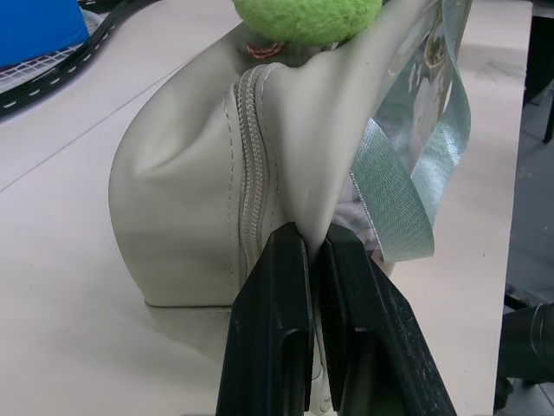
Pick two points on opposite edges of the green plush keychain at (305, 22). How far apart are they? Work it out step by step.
Physical size ≈ 4.0 cm
Edges: (246, 22), (371, 22)
Apparent size = 371 - 246 = 125 px
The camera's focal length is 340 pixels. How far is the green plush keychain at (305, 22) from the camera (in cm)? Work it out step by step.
Depth = focal length × physical size / apparent size = 340 × 4.0 / 125 = 10.9 cm
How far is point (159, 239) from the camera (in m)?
0.112
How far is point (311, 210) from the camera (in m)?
0.087
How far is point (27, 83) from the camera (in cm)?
35.5
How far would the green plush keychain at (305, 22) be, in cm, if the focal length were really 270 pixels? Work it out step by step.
Depth = focal length × physical size / apparent size = 270 × 4.0 / 125 = 8.6 cm
